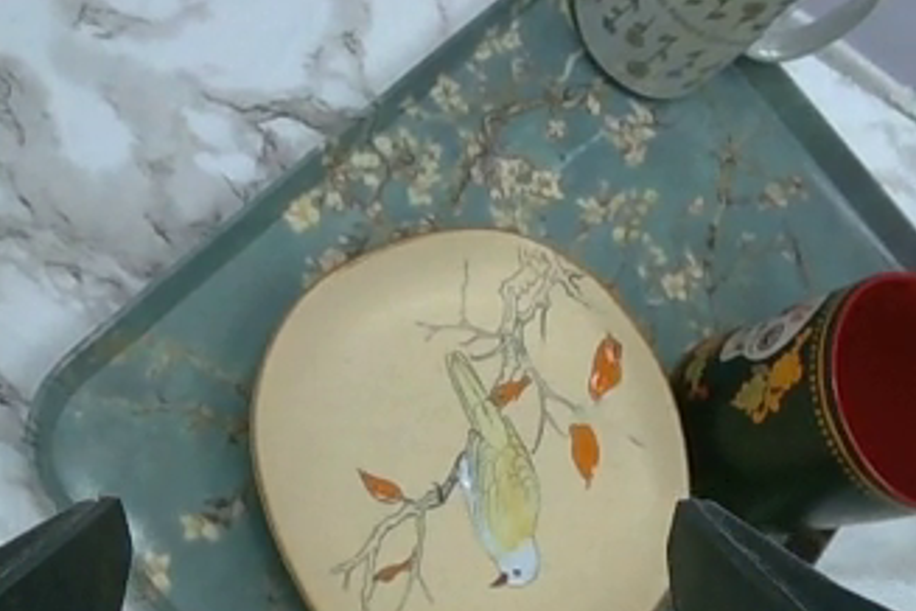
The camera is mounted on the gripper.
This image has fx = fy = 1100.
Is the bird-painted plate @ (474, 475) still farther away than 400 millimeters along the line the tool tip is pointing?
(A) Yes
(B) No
(B) No
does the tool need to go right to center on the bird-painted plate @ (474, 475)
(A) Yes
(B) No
(A) Yes
